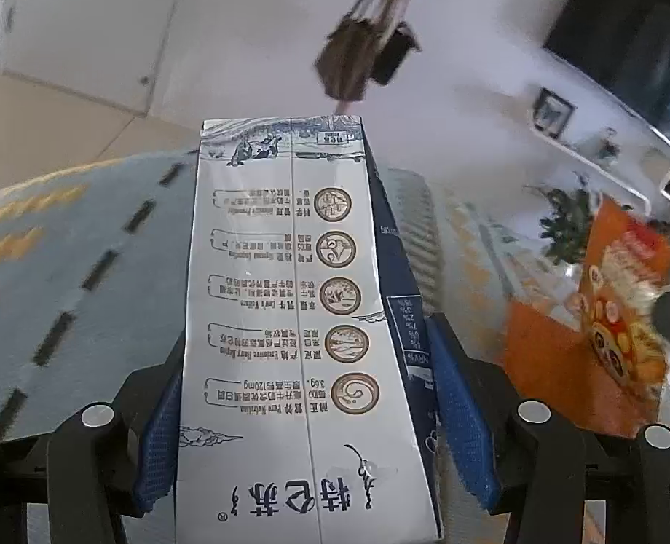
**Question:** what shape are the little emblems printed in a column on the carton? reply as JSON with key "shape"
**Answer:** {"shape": "circle"}

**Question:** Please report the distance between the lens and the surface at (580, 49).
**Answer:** 141 centimetres

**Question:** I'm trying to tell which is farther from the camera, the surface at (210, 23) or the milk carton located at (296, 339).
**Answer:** the surface at (210, 23)

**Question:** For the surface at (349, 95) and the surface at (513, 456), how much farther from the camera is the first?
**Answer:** 120 centimetres

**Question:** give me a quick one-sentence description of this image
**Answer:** A gripper with blue pads holds a white and dark blue carton with upside-down Chinese text over a patterned blue-grey cloth, with an orange snack bag and a plant off to the right.

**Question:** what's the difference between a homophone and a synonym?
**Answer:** Homophones sound the same but differ in meaning, while synonyms are different words with similar meanings.

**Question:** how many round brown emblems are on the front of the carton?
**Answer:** five emblems

